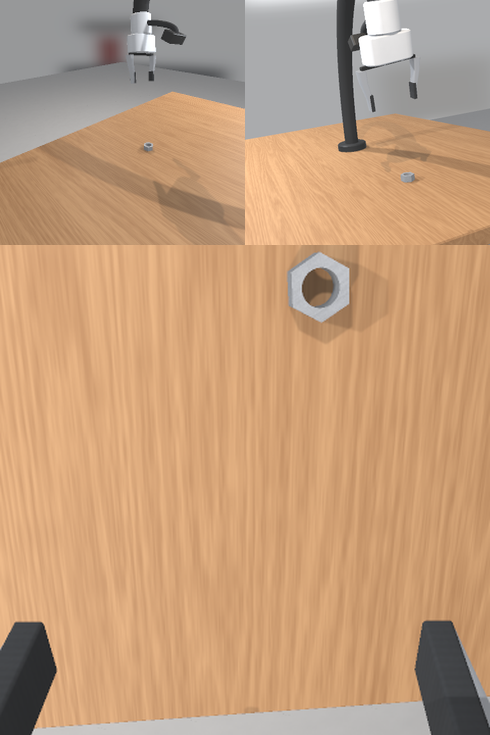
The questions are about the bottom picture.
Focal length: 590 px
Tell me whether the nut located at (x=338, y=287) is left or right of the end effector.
Right
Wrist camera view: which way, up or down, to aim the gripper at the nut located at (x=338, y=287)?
Up
